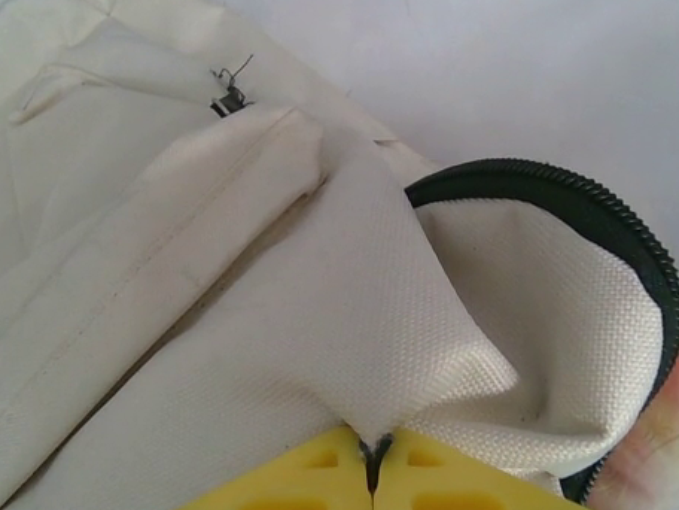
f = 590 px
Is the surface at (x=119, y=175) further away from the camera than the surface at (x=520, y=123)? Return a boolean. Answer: False
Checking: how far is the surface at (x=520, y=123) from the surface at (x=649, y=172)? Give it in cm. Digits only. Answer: 9.0
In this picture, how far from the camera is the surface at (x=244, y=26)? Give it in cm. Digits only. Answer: 34.9
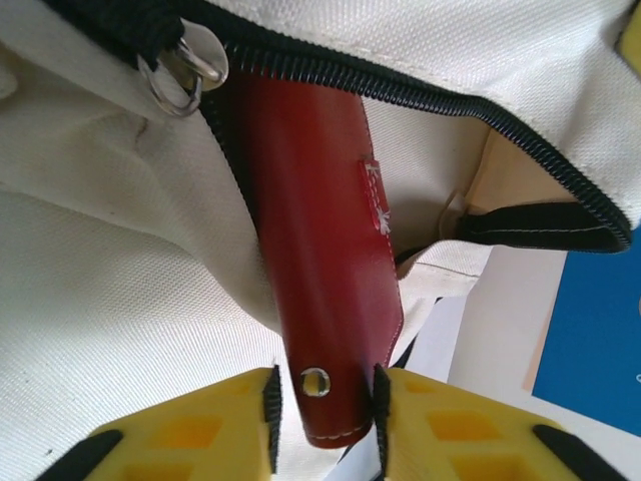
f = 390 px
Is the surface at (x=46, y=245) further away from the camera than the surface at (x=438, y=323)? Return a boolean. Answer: False
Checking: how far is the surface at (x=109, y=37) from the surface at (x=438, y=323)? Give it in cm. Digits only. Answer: 56.1
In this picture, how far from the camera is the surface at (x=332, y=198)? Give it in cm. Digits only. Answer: 9.0
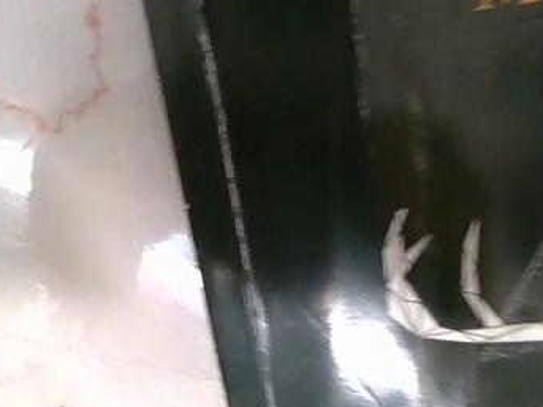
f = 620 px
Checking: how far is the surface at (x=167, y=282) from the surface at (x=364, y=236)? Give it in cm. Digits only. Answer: 3.7
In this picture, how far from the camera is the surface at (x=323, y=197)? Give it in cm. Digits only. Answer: 9.8
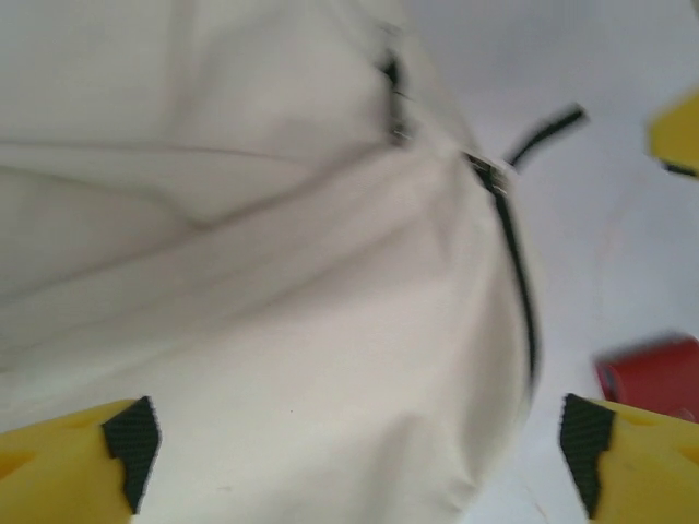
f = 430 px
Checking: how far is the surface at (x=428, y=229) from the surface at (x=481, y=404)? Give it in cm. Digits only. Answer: 10.6
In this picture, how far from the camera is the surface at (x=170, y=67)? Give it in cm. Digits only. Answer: 23.3
